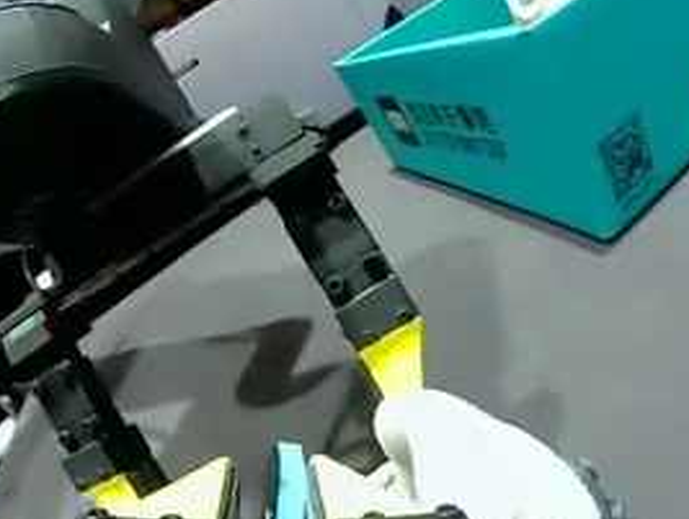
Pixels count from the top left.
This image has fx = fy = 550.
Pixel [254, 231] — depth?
Maybe 30.2 inches.

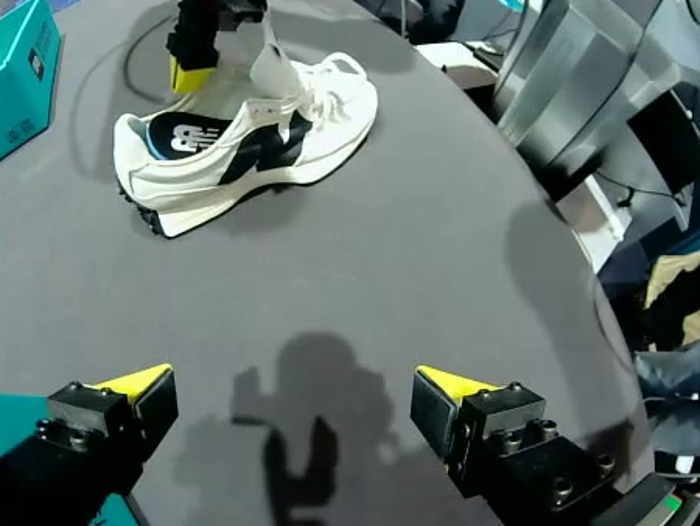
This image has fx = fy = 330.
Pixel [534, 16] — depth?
Maybe 19.5 inches.

